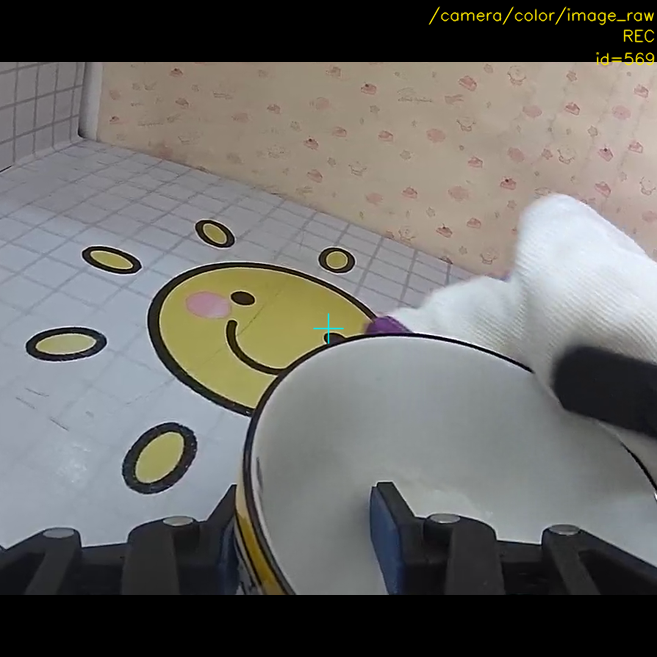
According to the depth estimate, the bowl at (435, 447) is 15.7cm from the camera.
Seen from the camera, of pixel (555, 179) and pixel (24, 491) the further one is pixel (555, 179).
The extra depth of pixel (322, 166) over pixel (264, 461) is 25.3cm.
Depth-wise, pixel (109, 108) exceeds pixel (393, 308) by 8.1cm.
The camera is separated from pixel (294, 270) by 30.9cm.
